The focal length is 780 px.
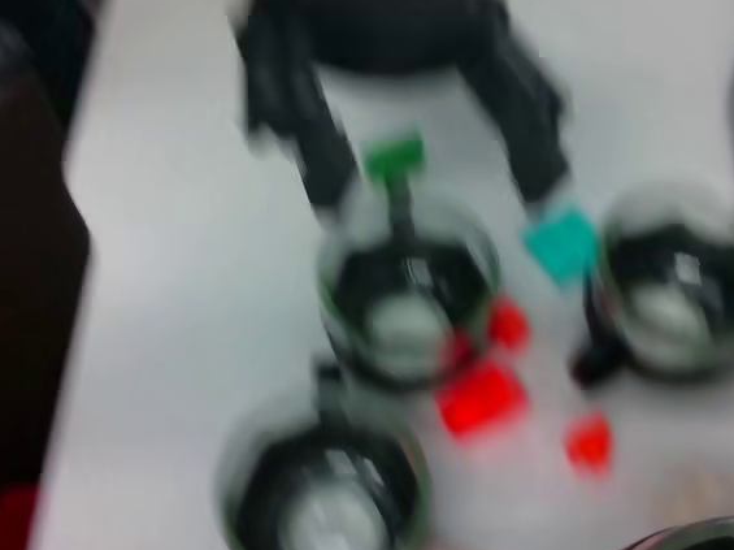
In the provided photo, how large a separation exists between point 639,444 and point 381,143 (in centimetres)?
19.9

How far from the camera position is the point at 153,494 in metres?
0.323

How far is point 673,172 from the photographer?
39.7cm

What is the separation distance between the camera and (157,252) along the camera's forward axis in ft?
1.279

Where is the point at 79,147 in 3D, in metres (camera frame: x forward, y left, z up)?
(0.431, 0.154, 0.068)

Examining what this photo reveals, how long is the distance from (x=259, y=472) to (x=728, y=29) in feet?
1.174

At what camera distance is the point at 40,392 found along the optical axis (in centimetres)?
98.6

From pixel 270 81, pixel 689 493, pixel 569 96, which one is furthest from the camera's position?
pixel 569 96

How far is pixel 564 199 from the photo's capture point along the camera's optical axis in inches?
15.42

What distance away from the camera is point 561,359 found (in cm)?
34.6

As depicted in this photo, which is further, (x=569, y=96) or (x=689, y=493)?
(x=569, y=96)

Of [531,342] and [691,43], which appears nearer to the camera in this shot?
[531,342]

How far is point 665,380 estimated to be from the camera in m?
0.315

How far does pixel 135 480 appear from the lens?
32.7 cm

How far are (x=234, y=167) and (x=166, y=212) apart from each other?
0.043 m

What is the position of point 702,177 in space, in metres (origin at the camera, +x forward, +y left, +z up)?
(0.394, -0.167, 0.049)

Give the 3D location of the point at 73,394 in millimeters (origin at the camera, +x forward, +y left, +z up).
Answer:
(350, 129, -53)

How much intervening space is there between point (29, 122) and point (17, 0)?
0.116 m

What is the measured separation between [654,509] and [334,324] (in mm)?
145

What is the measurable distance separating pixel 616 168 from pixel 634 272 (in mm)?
75

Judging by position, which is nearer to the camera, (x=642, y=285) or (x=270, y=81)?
(x=270, y=81)

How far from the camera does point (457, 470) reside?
1.056 feet

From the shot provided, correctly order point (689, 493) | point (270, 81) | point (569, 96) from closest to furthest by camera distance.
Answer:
point (270, 81) → point (689, 493) → point (569, 96)
